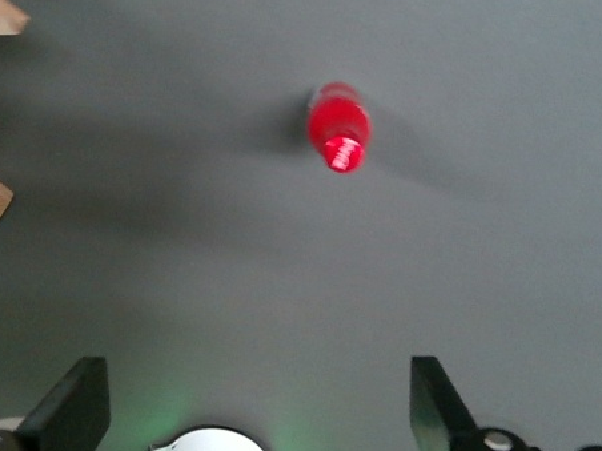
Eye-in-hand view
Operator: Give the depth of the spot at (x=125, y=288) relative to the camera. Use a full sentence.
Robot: In this image, the depth of the spot at (x=125, y=288) is roughly 61.8 cm.
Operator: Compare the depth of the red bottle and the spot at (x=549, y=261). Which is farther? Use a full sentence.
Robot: Of the two, the red bottle and the spot at (x=549, y=261), the farther is the spot at (x=549, y=261).
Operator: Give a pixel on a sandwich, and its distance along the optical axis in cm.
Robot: I can't answer that: there isn't a sandwich in the photo.
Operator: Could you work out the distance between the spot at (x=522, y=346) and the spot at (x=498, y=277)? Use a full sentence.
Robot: Going straight from the spot at (x=522, y=346) to the spot at (x=498, y=277) covers 10.4 cm.
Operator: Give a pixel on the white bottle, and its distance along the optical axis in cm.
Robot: I don't see any white bottle in this image.
